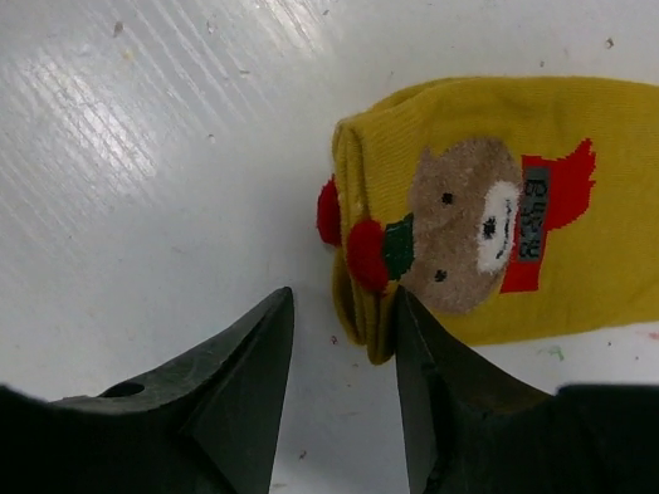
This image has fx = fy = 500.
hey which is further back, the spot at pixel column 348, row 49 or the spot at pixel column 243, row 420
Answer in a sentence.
I think the spot at pixel column 348, row 49.
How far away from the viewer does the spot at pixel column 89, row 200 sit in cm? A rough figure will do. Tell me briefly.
Looks like 14 cm.
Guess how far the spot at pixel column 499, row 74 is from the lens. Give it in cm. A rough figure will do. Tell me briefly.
Depth: 14 cm.
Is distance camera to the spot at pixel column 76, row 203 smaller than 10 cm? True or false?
false
